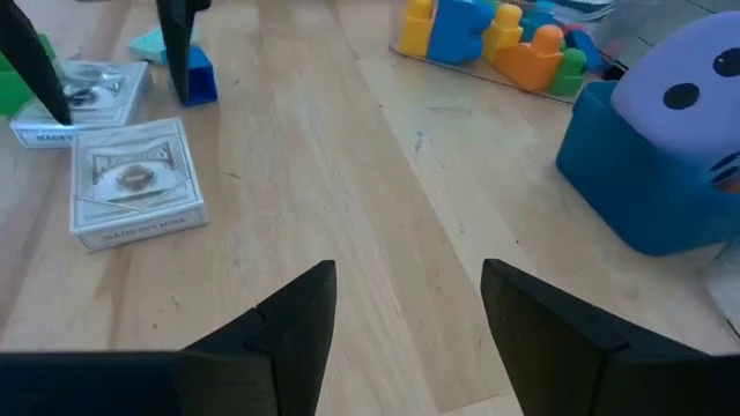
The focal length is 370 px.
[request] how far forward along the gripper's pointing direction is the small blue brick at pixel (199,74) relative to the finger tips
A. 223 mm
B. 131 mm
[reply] A. 223 mm
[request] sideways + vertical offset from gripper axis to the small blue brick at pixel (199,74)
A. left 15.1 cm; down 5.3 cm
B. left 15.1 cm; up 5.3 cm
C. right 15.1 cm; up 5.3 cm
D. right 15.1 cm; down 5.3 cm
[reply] B. left 15.1 cm; up 5.3 cm
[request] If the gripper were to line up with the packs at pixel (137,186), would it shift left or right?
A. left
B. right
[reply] A. left
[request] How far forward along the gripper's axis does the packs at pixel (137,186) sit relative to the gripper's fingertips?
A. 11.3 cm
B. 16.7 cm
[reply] A. 11.3 cm
